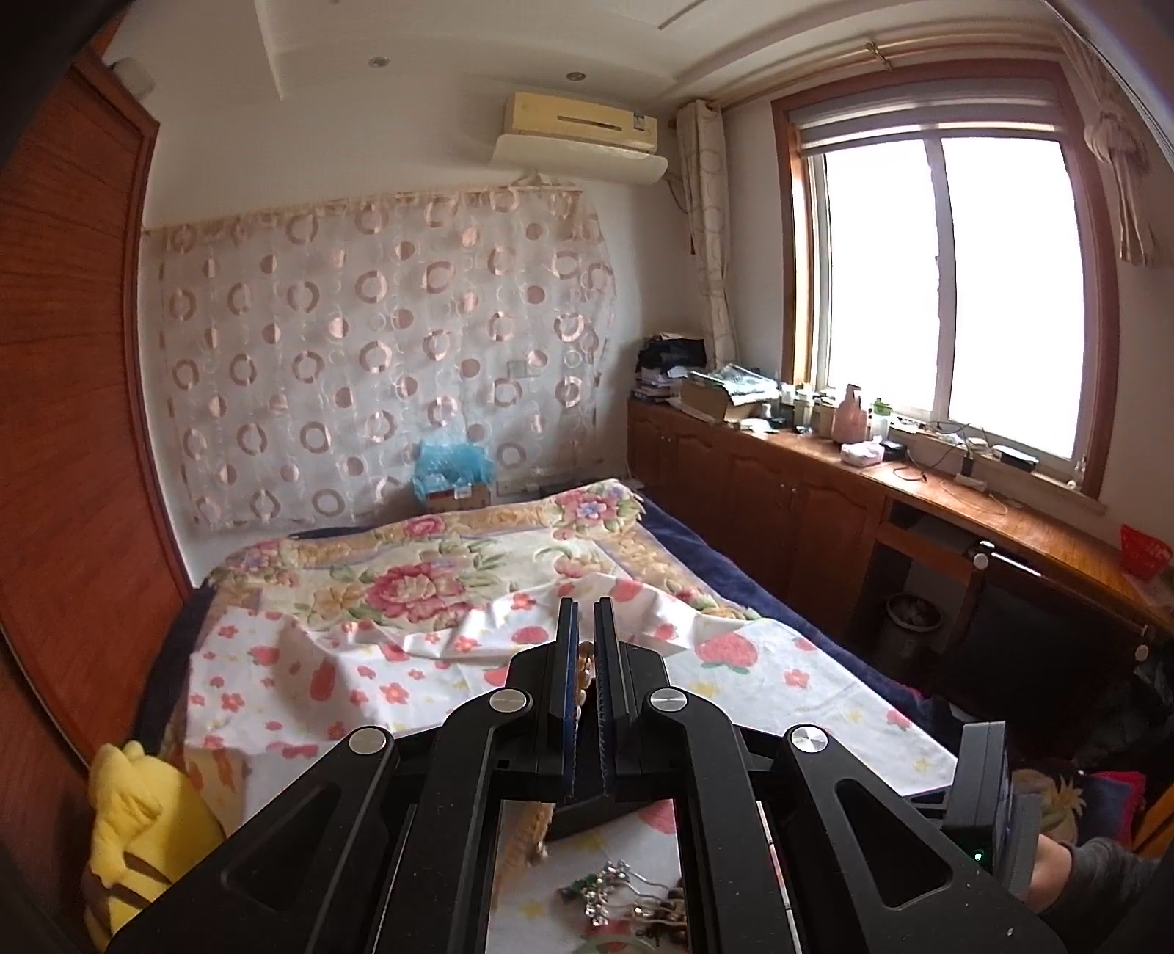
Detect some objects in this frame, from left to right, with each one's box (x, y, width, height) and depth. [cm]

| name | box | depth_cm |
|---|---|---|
| patterned curtain | [143, 186, 471, 343] | 164.2 |
| floral blanket | [178, 481, 776, 470] | 76.1 |
| blue plastic bag | [412, 443, 82, 60] | 205.5 |
| cardboard box | [426, 484, 65, 29] | 196.6 |
| white air conditioner | [492, 92, 176, 92] | 155.4 |
| patterned curtain | [677, 101, 60, 267] | 164.9 |
| cardboard box | [680, 379, 78, 44] | 184.3 |
| pink bottle | [831, 384, 36, 60] | 148.8 |
| trash can | [875, 592, 68, 89] | 135.0 |

